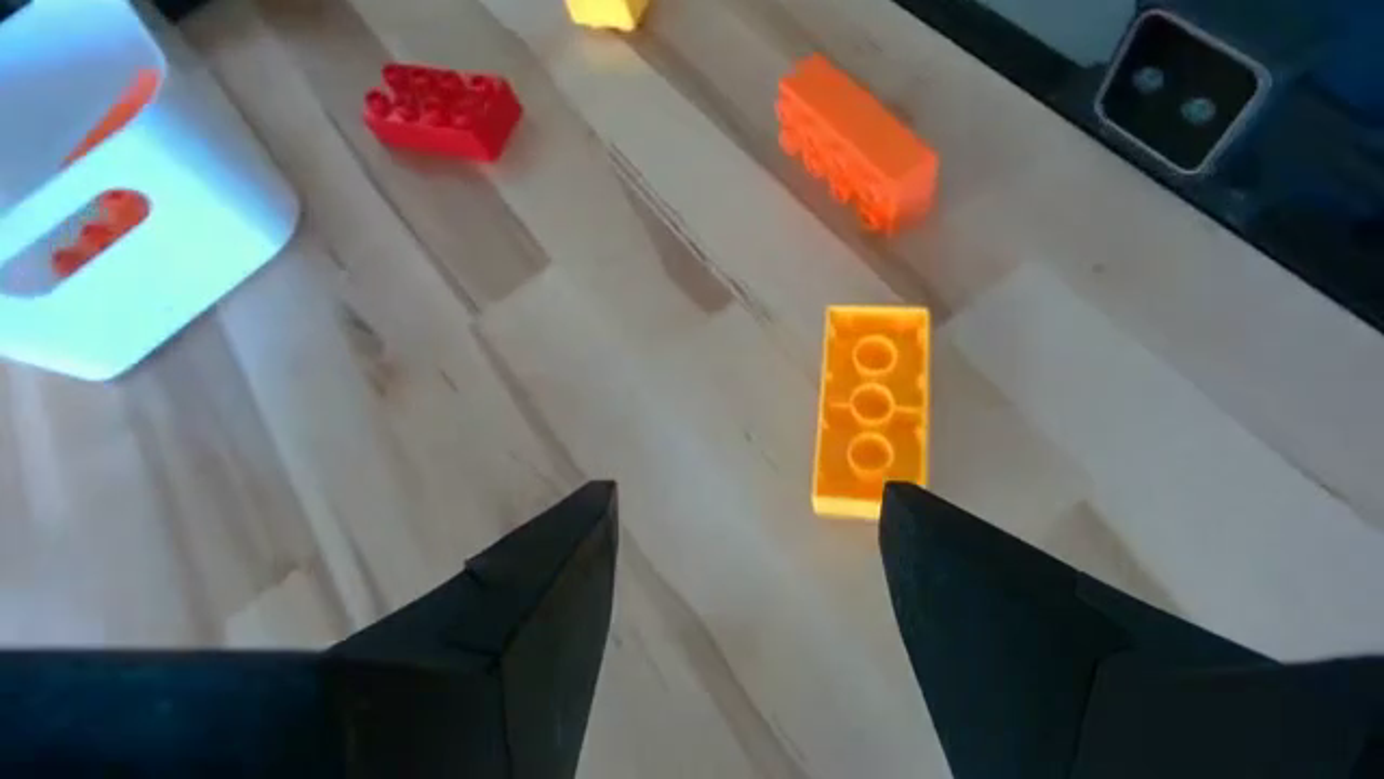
the orange block at (x=872, y=412) width - 3.1 cm
breadth of the red block at (x=448, y=111) - 3.4 cm
the orange block at (x=872, y=412) overall length - 6.6 cm
nearest to cam (the orange block at (x=872, y=412)|the red block at (x=448, y=111)) - The orange block
